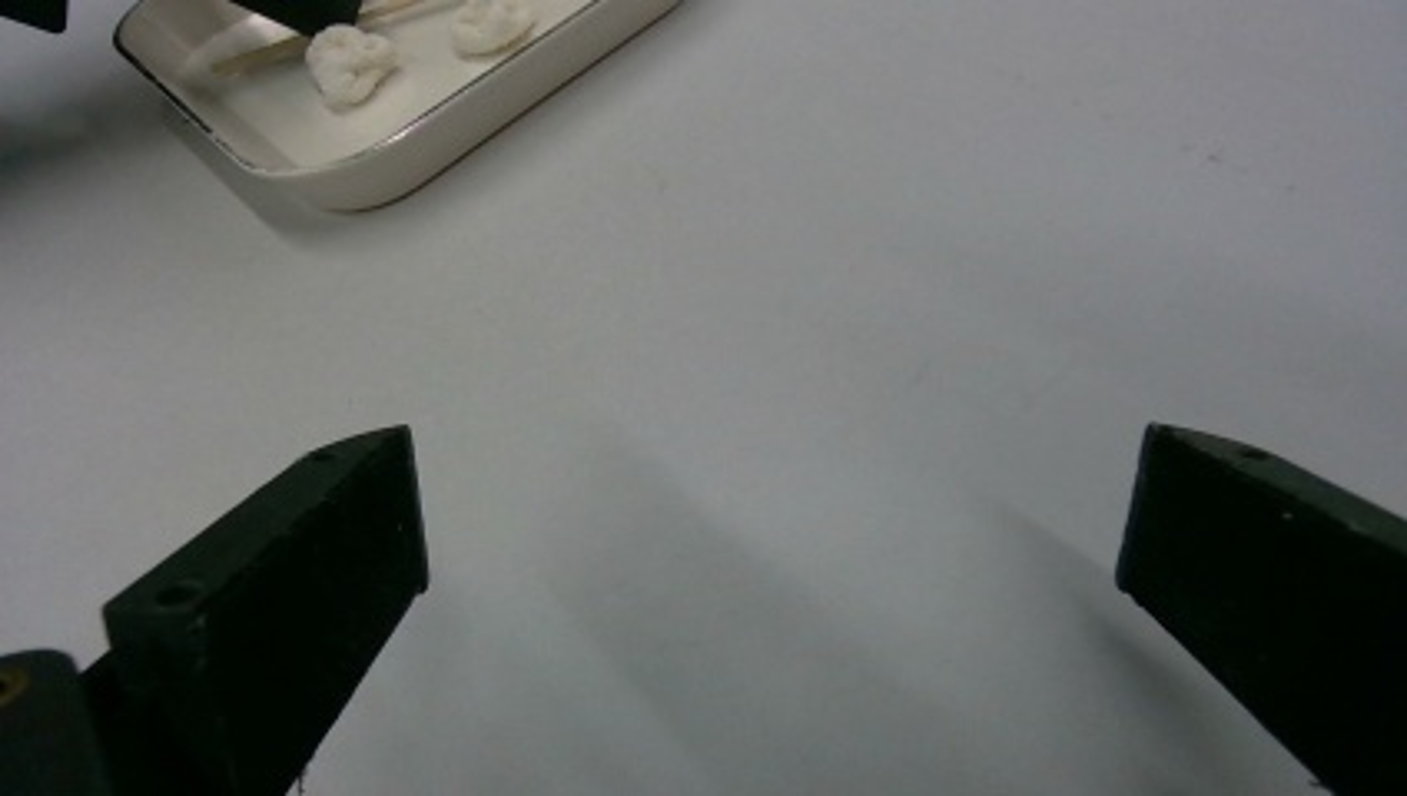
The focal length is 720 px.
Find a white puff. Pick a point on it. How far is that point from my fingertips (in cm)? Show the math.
Where the fingertips would meet: at (759, 439), depth ≈ 11.2 cm
White puff: at (350, 54), depth ≈ 20.2 cm
Forward = object depth - fingertip depth = 20.2 - 11.2 = 9.0 cm
Right of the fingertips ≈ -10.8 cm
Down from the fingertips ≈ -10.3 cm
Distance = √(forward² + right² + down²) = √(9.0² + (-10.8)² + (-10.3)²) = 17.4 cm
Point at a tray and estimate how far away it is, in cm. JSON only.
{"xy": [433, 124], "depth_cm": 17.0}
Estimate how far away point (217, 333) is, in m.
0.166
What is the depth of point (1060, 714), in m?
0.097
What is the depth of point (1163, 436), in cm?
8.0
